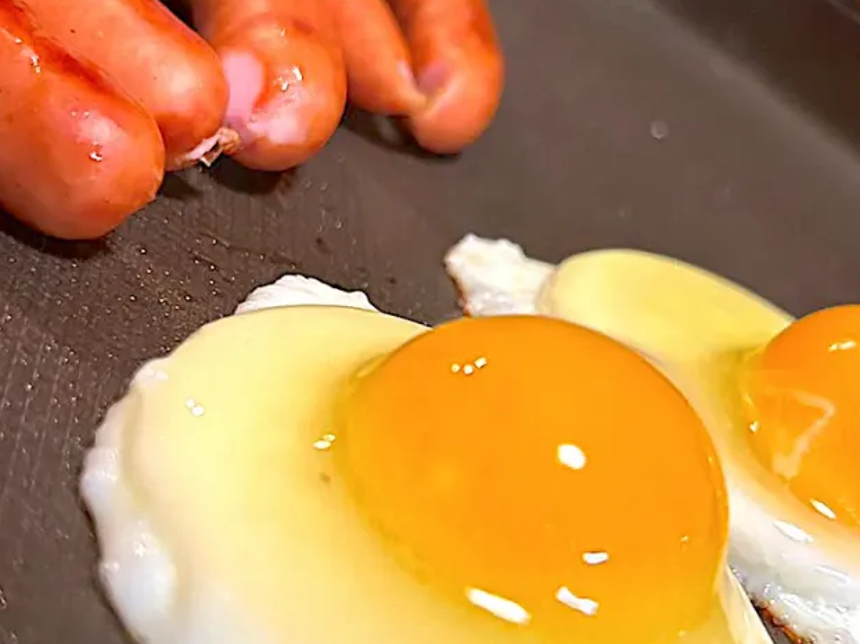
Input: Determine the physical width of the small egg yolk at <540, 479>. No need to be exact. Reply in plain English.
Output: In reality, the small egg yolk at <540, 479> is 46 mm wide.
Input: Depth reading at the small egg yolk at <540, 479>? No need to be exact. Reply in plain English.
Output: The image puts the small egg yolk at <540, 479> at a depth of 237 mm.
